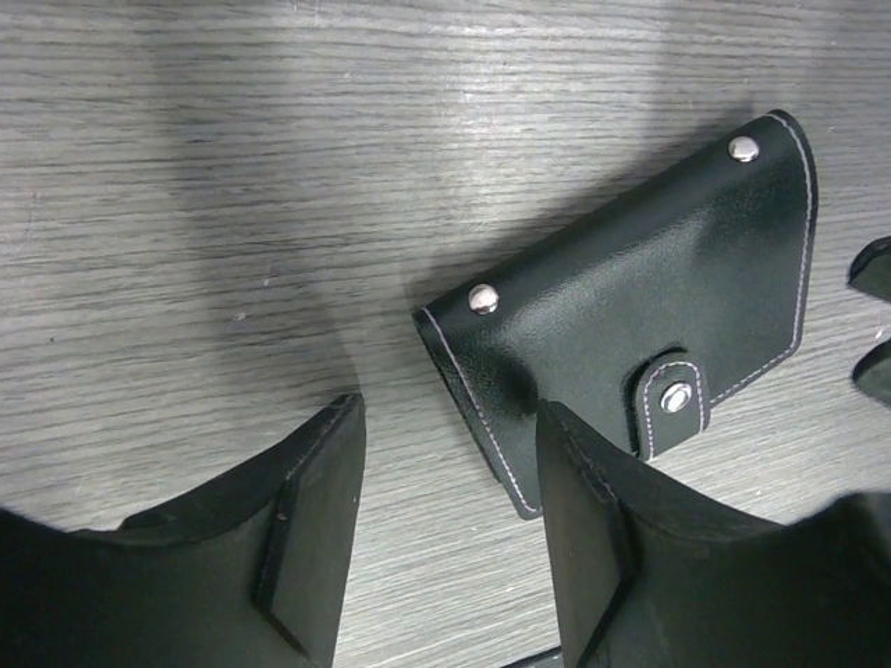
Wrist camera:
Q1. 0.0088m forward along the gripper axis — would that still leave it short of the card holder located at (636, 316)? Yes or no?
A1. Yes

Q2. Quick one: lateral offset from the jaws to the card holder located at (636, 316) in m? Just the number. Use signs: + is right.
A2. +0.049

